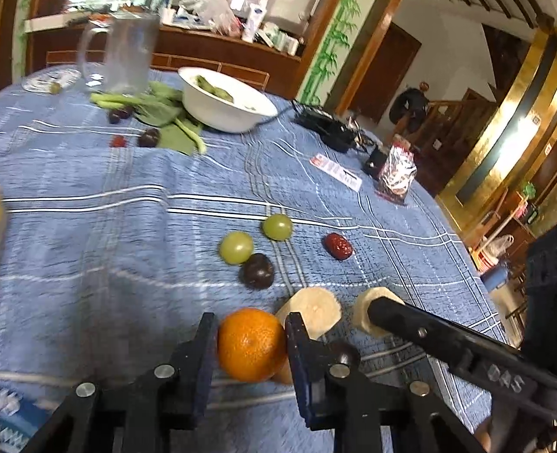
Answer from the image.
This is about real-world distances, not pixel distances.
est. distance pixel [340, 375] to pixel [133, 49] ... 17.2 inches
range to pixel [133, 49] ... 11.2 inches
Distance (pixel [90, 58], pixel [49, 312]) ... 43.3 inches
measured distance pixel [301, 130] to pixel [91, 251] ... 16.5 inches
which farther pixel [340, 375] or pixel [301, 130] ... Pixel [301, 130]
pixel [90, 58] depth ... 27.4 inches
